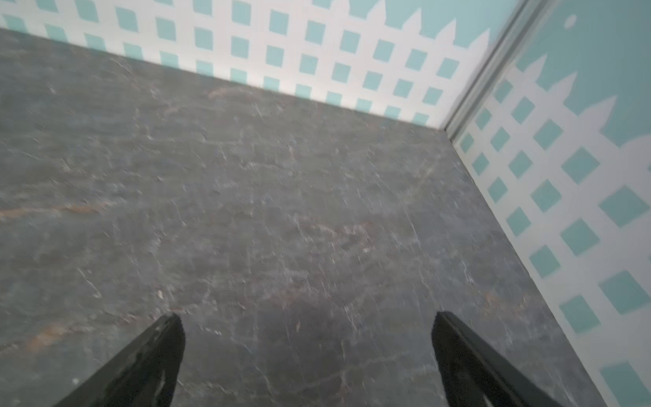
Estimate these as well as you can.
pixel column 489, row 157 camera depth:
18.1 inches
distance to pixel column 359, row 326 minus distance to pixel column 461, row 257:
-3.2 inches
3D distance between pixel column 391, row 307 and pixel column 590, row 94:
13.2 inches
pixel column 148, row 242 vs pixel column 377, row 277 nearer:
pixel column 148, row 242
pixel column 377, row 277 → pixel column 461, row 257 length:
4.3 inches
